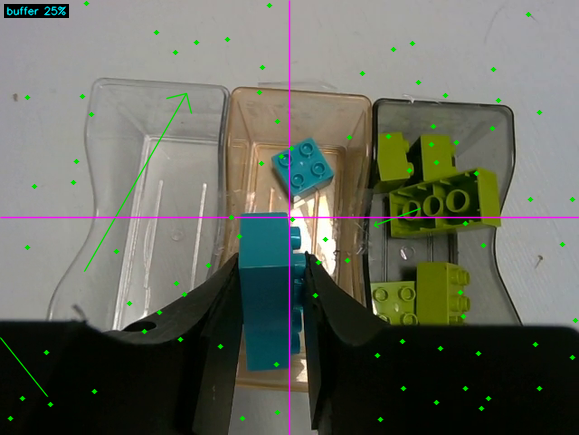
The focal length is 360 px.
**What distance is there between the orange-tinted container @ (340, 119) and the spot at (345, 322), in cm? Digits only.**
16.7

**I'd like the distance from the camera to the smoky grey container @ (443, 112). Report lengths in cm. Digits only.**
20.5

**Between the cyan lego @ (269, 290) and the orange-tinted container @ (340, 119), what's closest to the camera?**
cyan lego

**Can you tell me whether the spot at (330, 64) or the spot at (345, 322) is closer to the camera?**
spot at (345, 322)

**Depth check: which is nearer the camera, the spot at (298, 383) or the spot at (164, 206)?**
spot at (298, 383)

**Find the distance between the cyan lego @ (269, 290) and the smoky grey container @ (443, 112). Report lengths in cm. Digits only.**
15.2

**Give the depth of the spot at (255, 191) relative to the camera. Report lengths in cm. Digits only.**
25.8

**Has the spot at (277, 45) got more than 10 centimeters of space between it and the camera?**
yes

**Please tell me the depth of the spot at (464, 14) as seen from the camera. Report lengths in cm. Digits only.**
28.4

